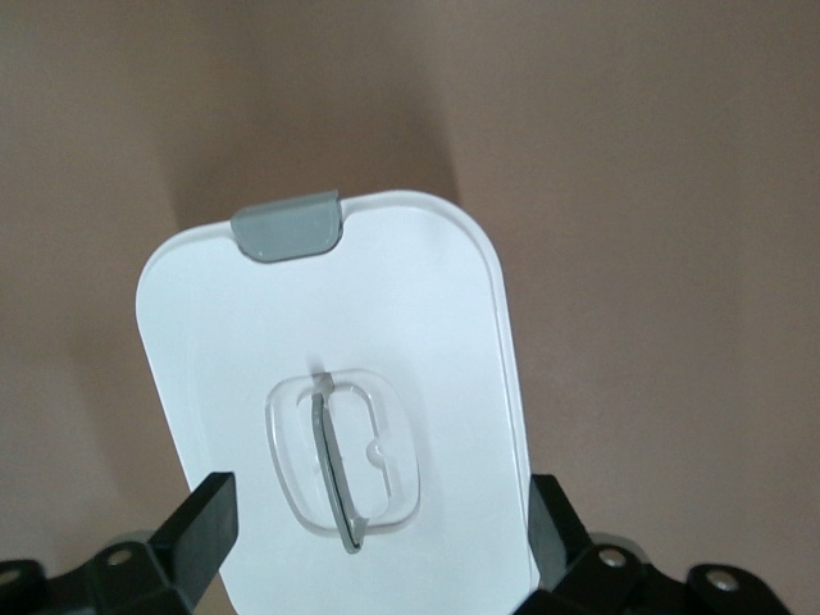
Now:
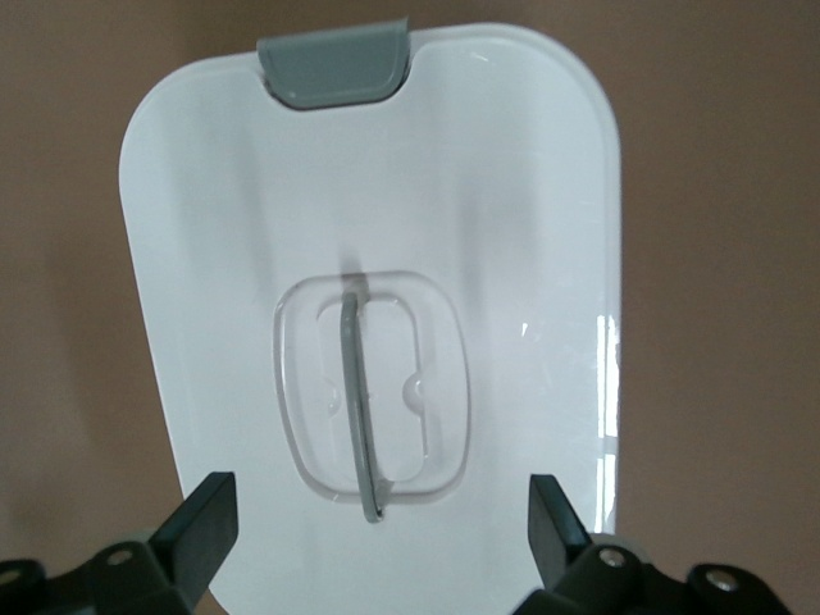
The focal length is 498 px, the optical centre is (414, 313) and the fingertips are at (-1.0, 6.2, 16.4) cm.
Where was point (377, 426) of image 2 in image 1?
[350, 479]
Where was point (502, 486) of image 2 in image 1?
[449, 514]
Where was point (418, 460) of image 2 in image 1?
[384, 501]
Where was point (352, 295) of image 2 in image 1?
[319, 393]
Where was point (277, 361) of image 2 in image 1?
[270, 438]
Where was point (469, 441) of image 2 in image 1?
[420, 483]
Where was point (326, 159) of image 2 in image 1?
[289, 295]
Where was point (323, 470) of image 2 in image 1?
[314, 514]
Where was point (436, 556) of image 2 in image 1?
[405, 571]
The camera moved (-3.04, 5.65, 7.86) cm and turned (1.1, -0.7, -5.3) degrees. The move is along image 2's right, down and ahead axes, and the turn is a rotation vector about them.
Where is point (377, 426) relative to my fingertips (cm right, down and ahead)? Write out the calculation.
In image 1: (350, 479)
Lens distortion: small
With the camera's turn undone = (350, 479) rotated by (-1.1, 0.7, 5.3) degrees = (340, 483)
Shift in y = 483 - 426 = 57 px
Pixels from centre = 483 - 313 = 170 px
Depth = (focal length × move down - pixels from centre × move ahead) / shift = (498 × 5.65 - 170 × 7.86) / 57 = (2813.7 - 1336.2) / 57 = 1477.5 / 57 = 25.9 cm
Right of the camera = (x - centre x) × depth / focal length = (377 - 414) × 25.9 / 498 = -1.9 cm
Down from the camera = (y - centre y) × depth / focal length = (426 - 313) × 25.9 / 498 = 5.9 cm
Offset = (right, down, depth) - fingertips = (-1.9, 5.9, 25.9) - (-1.0, 6.2, 16.4) = (-0.9, -0.3, 9.5) cm
Between the fingers? no
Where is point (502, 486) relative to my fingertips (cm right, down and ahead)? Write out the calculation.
In image 1: (449, 514)
Lens distortion: small
With the camera's turn undone = (449, 514) rotated by (-1.1, 0.7, 5.3) degrees = (436, 528)
Shift in x = 436 - 502 = -66 px
Pixels from centre = 436 - 414 = 22 px
Depth = (focal length × move right - pixels from centre × move ahead) / shift = (498 × (-3.04) - 22 × 7.86) / (-66) = (-1513.92 - 172.92) / (-66) = -1686.84 / (-66) = 25.6 cm
Right of the camera = (x - centre x) × depth / focal length = (502 - 414) × 25.6 / 498 = 4.5 cm
Down from the camera = (y - centre y) × depth / focal length = (486 - 313) × 25.6 / 498 = 8.9 cm
Offset = (right, down, depth) - fingertips = (4.5, 8.9, 25.6) - (-1.0, 6.2, 16.4) = (5.5, 2.7, 9.2) cm
Between the fingers? no
